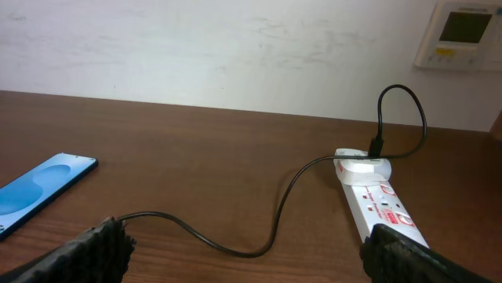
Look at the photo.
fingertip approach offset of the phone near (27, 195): 0.188 m.
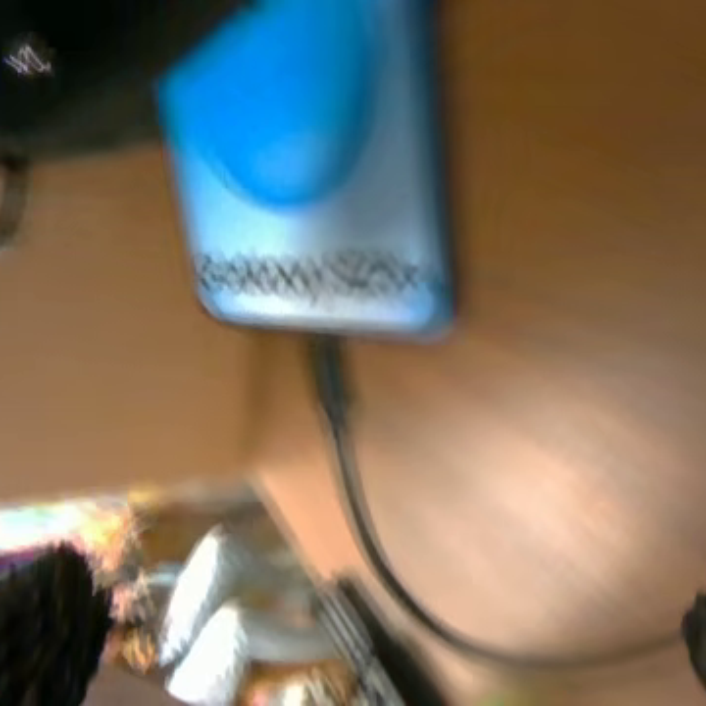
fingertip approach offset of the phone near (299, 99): 0.072 m.
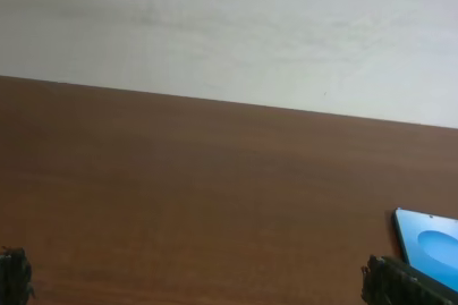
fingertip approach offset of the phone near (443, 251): 0.193 m.
